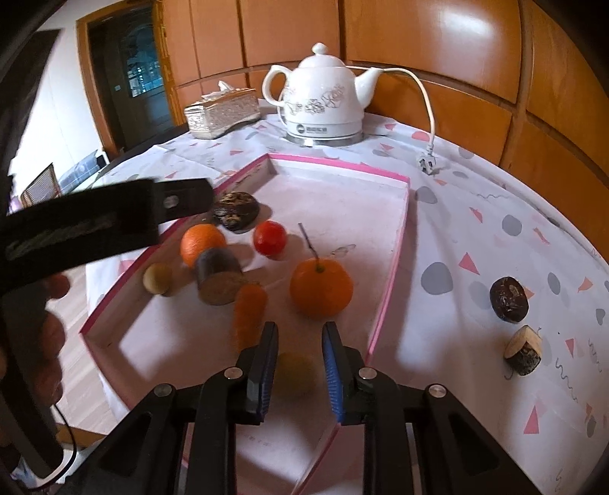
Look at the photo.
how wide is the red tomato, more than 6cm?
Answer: no
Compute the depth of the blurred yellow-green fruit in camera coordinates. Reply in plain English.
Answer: 11.4cm.
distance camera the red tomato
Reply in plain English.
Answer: 18.1cm.
